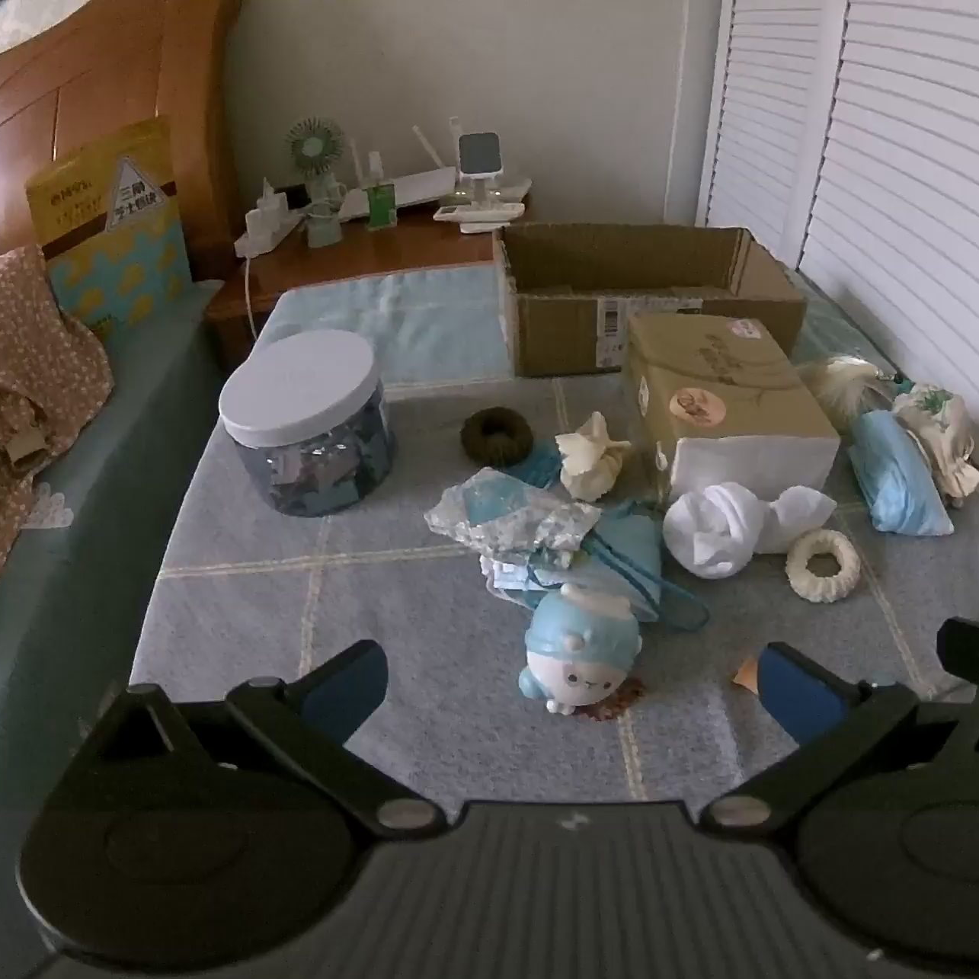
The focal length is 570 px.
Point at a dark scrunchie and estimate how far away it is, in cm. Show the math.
Position in the image: (497, 438)
Edge pixels: (463, 449), (529, 427)
Apparent span = sqrt((529 - 463)^2 + (449 - 427)^2) = 70 px
True span: about 4.3 cm
Distance = focal length * true span / apparent span = 570 * 4.3 / 70 = 35.0 cm
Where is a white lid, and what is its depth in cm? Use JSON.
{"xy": [298, 386], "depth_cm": 28.3}
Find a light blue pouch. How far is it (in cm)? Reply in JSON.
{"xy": [903, 500], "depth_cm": 28.9}
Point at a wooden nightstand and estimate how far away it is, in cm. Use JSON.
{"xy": [420, 242], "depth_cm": 73.7}
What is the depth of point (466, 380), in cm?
40.2
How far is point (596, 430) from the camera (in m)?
0.35
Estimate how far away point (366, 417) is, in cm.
29.8
